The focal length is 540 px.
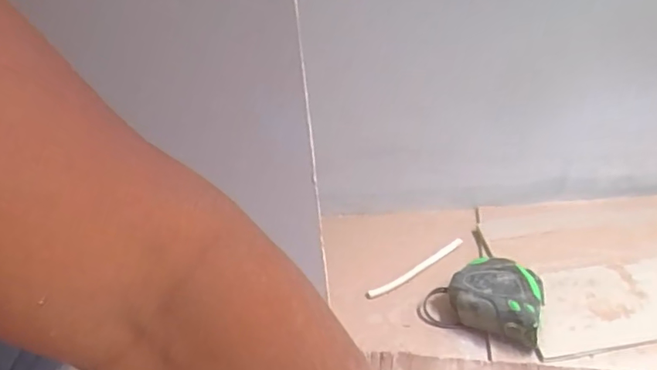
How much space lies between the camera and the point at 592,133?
2.055 ft

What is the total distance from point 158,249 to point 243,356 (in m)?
0.05

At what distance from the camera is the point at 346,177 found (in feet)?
2.17

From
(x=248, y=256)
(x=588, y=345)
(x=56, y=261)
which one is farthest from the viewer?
(x=588, y=345)

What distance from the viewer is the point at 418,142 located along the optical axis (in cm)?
63.3

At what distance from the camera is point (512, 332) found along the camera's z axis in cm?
51.7

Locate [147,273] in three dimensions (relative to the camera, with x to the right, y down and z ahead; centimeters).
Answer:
(-5.9, 2.9, 17.5)

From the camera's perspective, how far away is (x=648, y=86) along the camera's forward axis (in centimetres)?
57.5

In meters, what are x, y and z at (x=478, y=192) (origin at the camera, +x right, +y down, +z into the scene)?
(0.196, 0.010, 0.698)

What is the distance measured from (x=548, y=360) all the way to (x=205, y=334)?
432 millimetres

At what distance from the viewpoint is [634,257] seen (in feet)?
1.96

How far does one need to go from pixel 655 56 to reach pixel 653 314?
262 mm

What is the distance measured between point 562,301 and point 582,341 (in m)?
0.05

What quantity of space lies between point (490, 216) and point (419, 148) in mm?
128

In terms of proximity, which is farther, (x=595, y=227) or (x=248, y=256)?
(x=595, y=227)

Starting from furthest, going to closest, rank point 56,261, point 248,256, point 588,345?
point 588,345 → point 248,256 → point 56,261

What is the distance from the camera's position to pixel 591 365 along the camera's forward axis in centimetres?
51.7

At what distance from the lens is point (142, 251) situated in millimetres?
172

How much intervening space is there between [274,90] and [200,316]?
0.26 m

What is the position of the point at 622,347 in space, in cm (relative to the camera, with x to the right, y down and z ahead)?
(28.7, 15.8, 52.3)

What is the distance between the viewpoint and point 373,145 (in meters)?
0.63

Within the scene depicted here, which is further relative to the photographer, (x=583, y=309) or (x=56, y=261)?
(x=583, y=309)
